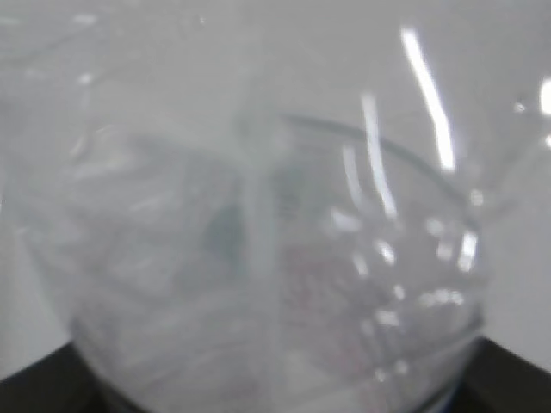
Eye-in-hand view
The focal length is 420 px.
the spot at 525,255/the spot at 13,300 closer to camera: The spot at 525,255.
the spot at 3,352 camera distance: 34.3 cm.
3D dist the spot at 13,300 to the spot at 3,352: 4.1 cm.
